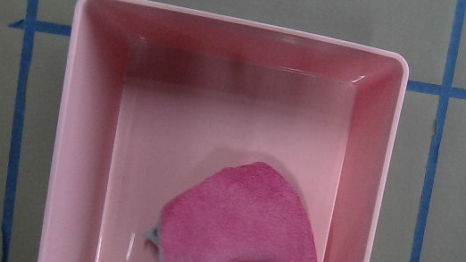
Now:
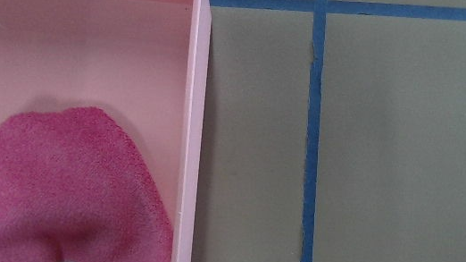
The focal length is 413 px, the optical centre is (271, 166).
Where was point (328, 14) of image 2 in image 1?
[450, 99]
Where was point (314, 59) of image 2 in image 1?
[435, 134]
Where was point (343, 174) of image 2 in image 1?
[446, 227]
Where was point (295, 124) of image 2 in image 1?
[413, 184]
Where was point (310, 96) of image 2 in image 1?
[428, 163]
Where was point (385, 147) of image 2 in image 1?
out of view
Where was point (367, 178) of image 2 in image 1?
[464, 231]
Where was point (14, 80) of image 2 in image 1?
[193, 129]
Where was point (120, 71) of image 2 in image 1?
[280, 129]
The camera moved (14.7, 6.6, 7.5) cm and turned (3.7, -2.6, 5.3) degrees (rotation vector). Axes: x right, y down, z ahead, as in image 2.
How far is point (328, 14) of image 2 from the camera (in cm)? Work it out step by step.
Match in image 1: (450, 99)
Lens distortion: small
Corrected for the turn = (450, 99) rotated by (-3.7, 2.6, -5.3) degrees = (465, 108)
Disparity in x = 465 - 328 = 137 px
Pixels from centre = 465 - 271 = 194 px
Depth = (focal length · move right - pixels from centre · move ahead) / disparity = (413 · 14.7 - 194 · 7.5) / 137 = (6071.1 - 1455) / 137 = 4616.1 / 137 = 33.7 cm
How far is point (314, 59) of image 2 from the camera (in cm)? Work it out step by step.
Match in image 1: (435, 134)
Lens distortion: small
Corrected for the turn = (435, 134) rotated by (-3.7, 2.6, -5.3) degrees = (454, 144)
Disparity in x = 454 - 314 = 140 px
Pixels from centre = 454 - 271 = 183 px
Depth = (focal length · move right - pixels from centre · move ahead) / disparity = (413 · 14.7 - 183 · 7.5) / 140 = (6071.1 - 1372.5) / 140 = 4698.6 / 140 = 33.6 cm
